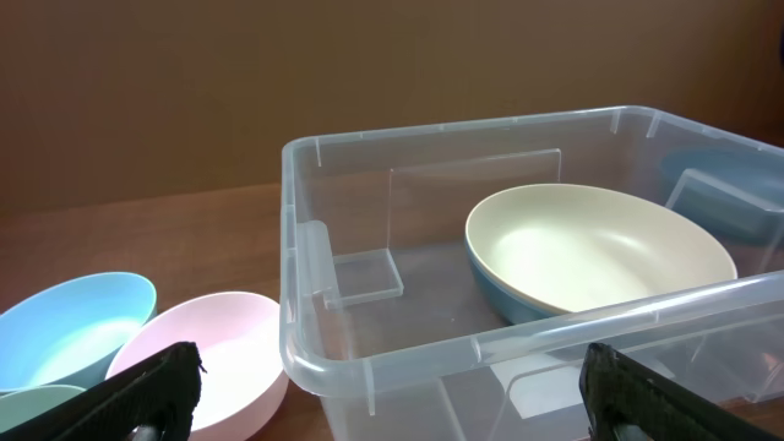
lateral move to align with the light blue bowl at (66, 330)	Left: 27.6 centimeters
the pink bowl at (227, 320) side relative to gripper (left/right)	Left
the light blue bowl at (66, 330) forward distance from tips along the tool axis	18.6 centimeters
